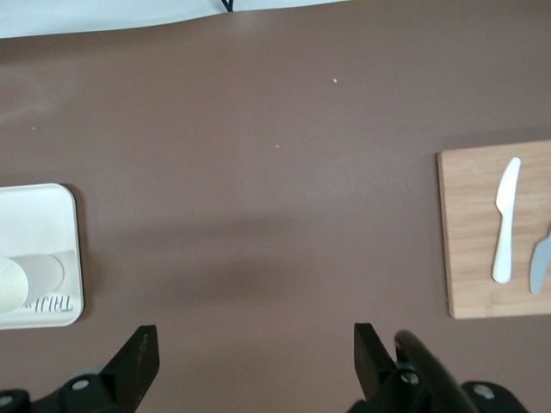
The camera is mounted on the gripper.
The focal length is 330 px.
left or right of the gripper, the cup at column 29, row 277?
Left.

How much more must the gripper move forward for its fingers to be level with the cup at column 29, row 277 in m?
0.278 meters.

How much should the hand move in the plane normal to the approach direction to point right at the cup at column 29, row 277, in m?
Left by 0.321 meters, then down by 0.066 meters.

